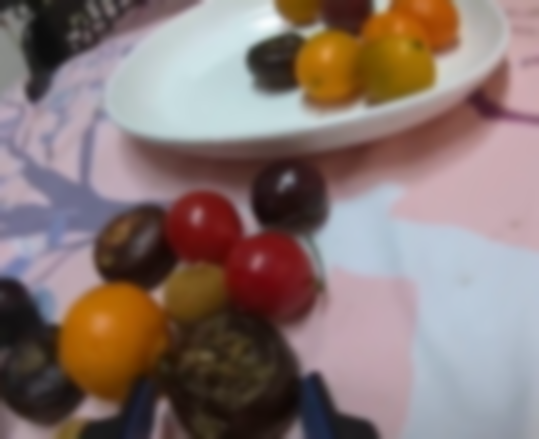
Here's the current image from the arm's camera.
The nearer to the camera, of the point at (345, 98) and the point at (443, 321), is the point at (443, 321).
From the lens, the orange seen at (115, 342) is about 117 millimetres away.
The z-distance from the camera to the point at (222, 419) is 105 millimetres.
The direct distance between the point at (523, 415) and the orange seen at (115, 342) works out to 125 millimetres.
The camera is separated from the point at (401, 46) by 174 millimetres.
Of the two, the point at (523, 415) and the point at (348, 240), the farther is the point at (348, 240).
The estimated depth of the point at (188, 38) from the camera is 317 millimetres.
